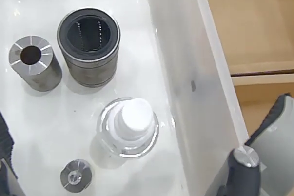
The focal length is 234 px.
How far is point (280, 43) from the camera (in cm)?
28.0
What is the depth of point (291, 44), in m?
0.28
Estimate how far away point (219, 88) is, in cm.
16.1
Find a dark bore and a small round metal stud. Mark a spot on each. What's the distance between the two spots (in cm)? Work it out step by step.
Dark bore: at (32, 60), depth ≈ 21.1 cm
Small round metal stud: at (76, 175), depth ≈ 18.0 cm
Offset in the image plane ≈ 10.4 cm
Depth offset = 21.1 − 18.0 = 3.1 cm
Total distance = √(offset in the image plane² + depth offset²) = √(10.4² + 3.1²) = 10.9 cm
